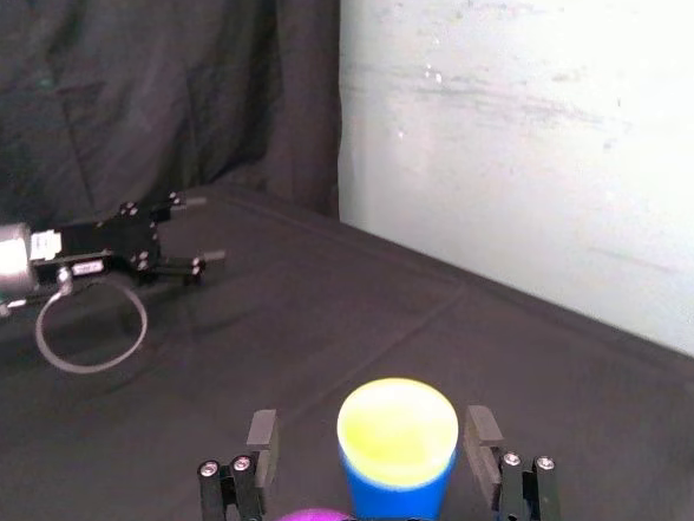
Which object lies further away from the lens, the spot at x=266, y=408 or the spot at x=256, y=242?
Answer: The spot at x=256, y=242.
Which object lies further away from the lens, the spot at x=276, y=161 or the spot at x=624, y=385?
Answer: The spot at x=276, y=161.
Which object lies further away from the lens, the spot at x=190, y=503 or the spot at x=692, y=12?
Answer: The spot at x=692, y=12.
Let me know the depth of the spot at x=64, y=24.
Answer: 69 cm.
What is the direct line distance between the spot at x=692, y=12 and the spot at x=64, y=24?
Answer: 83 cm.
